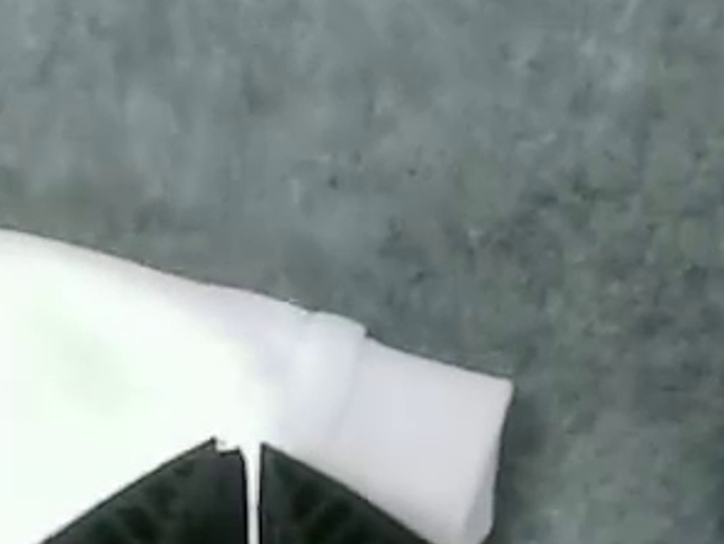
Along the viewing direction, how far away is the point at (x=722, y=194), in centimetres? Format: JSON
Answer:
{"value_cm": 14.7}
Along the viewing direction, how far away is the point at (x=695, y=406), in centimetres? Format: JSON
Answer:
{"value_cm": 15.1}
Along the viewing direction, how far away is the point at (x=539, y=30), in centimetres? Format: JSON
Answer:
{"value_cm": 14.2}
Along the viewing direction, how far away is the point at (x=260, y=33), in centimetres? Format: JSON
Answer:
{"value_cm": 14.0}
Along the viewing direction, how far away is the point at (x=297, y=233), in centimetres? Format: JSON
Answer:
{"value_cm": 14.5}
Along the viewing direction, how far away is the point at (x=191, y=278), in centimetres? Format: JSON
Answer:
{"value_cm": 14.4}
